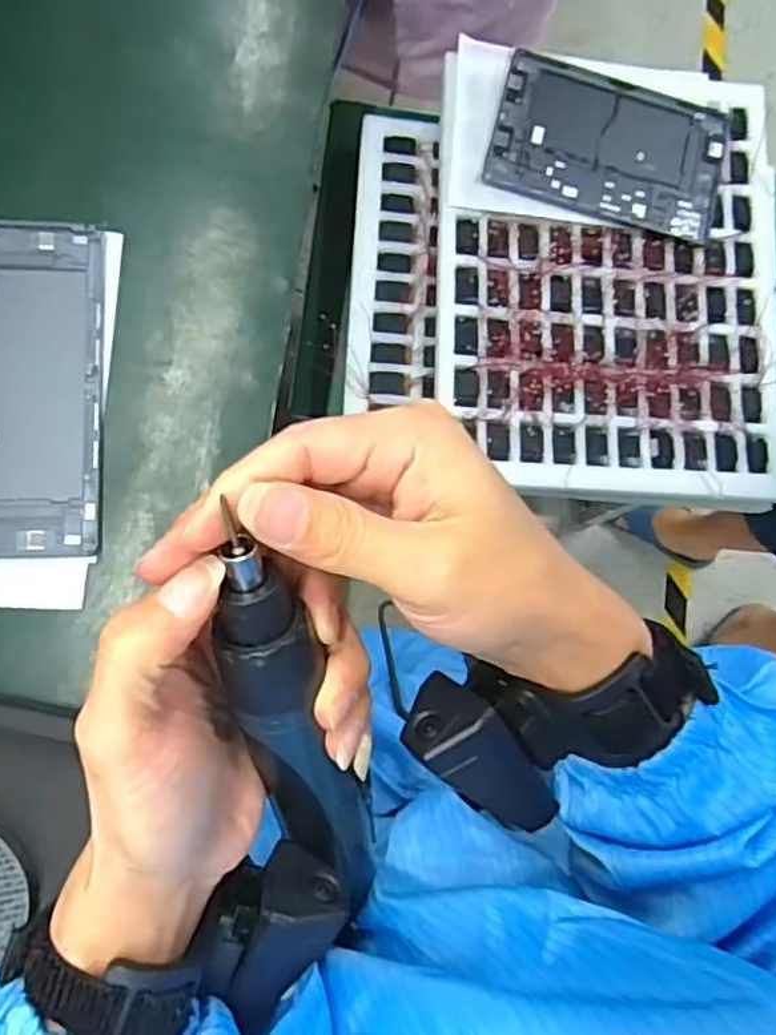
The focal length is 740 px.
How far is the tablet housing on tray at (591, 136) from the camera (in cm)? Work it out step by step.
Edges: (497, 113), (722, 180)
Actual size ~ 25.8 cm
Size in pixels = sqrt((722 - 497)**2 + (180 - 113)**2) = 235 px
Depth = focal length * actual size / size in pixels = 740 * 25.8 / 235 = 81.2 cm
